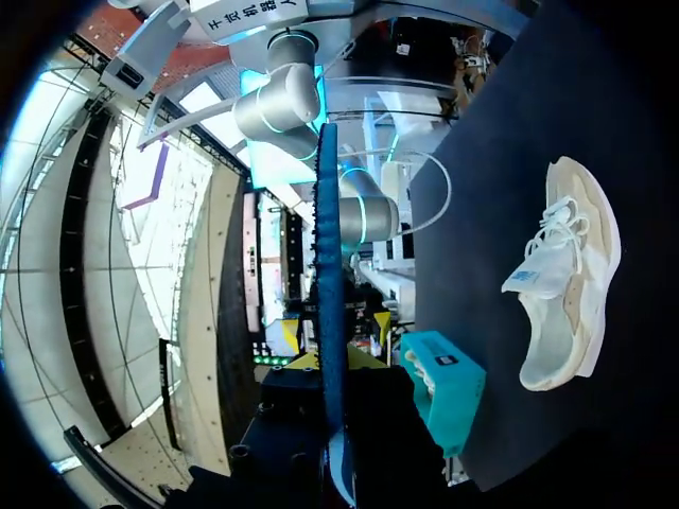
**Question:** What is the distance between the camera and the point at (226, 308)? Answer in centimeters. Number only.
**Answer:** 564.7

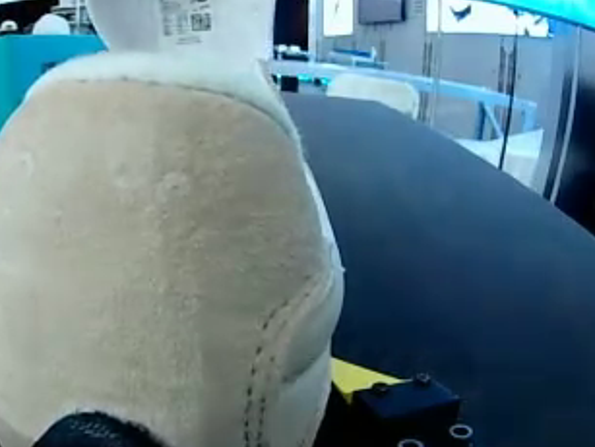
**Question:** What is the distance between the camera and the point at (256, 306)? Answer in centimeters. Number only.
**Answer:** 6.1

